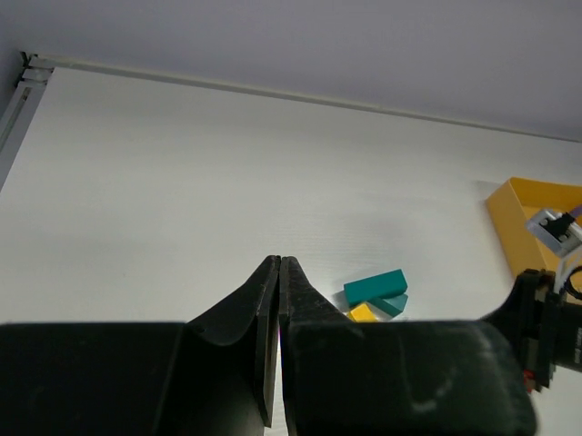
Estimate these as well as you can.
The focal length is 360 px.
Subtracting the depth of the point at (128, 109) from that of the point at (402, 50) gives 0.08 metres.
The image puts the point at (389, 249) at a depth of 0.51 metres.
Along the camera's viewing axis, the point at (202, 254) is 0.44 metres out.
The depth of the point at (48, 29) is 0.56 metres.
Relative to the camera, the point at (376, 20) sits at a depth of 0.57 metres.
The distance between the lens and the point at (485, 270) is 0.53 metres.
